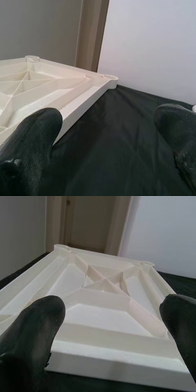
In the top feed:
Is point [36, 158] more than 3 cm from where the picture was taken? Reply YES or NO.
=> YES.
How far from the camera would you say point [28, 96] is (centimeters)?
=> 35.6 cm.
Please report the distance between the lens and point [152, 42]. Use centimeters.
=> 55.0 cm.
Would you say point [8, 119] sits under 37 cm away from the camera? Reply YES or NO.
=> YES.
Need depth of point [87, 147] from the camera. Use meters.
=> 0.265 m.
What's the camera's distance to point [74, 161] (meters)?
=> 0.230 m.
